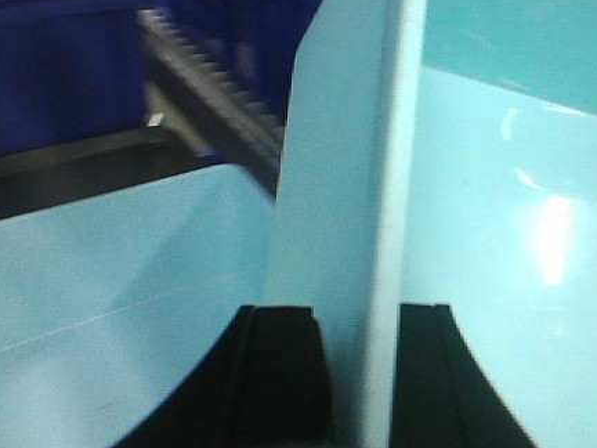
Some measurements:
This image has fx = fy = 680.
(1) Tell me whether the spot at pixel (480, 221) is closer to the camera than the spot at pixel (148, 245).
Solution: yes
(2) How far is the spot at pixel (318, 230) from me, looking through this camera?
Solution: around 13.5cm
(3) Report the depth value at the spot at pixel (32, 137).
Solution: around 68.9cm
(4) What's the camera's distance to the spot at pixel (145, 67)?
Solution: around 77.1cm
